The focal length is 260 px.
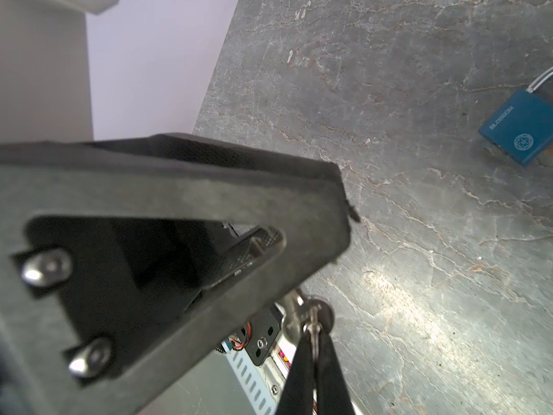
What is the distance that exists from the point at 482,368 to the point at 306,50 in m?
0.34

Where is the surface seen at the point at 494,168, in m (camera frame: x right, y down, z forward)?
(0.162, -0.027, 0.174)

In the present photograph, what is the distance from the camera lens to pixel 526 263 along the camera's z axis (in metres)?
0.16

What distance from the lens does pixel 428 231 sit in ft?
0.67

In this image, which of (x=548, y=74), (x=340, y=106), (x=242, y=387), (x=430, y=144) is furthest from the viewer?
(x=242, y=387)

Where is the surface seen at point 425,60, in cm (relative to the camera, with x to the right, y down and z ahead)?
(13.1, -12.1, 21.2)

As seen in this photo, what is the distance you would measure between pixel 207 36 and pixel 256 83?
0.16 m

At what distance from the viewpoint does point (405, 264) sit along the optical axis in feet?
0.71

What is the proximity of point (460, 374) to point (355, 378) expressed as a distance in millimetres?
96

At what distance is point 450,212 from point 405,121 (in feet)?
0.28

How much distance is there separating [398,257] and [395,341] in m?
0.07

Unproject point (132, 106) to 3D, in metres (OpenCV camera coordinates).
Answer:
(-0.240, -0.163, 0.486)

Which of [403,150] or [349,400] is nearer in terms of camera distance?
[349,400]

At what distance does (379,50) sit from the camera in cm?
24.4

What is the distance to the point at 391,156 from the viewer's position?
231 mm

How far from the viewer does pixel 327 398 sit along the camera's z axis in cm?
6.5

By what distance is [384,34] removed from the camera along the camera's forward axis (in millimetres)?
240

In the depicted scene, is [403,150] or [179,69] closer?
[403,150]

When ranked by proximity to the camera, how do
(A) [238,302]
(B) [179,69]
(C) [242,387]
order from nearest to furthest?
(A) [238,302], (C) [242,387], (B) [179,69]

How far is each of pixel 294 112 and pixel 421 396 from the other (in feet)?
0.97

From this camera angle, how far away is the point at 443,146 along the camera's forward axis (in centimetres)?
19.9

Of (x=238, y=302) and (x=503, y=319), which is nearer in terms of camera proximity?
(x=238, y=302)

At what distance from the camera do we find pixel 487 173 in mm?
177
